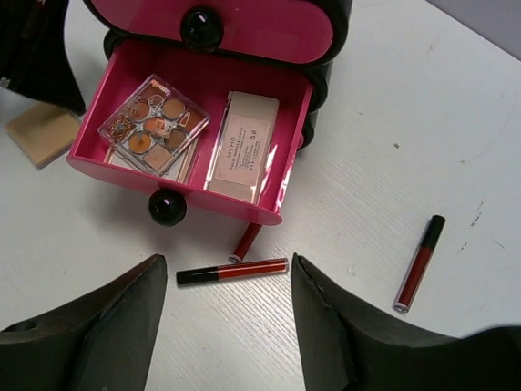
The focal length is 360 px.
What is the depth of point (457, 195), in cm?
37.2
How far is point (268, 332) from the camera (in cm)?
31.7
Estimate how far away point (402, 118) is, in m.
0.41
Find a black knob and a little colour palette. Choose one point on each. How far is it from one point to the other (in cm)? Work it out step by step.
Black knob: pixel (201, 25), depth ≈ 24.0 cm
Little colour palette: pixel (155, 125), depth ≈ 30.0 cm
Offset in the image plane ≈ 6.9 cm
Depth offset = 30.0 - 24.0 = 6.0 cm
Total distance = sqrt(offset in the image plane^2 + depth offset^2) = sqrt(6.9^2 + 6.0^2) = 9.1 cm
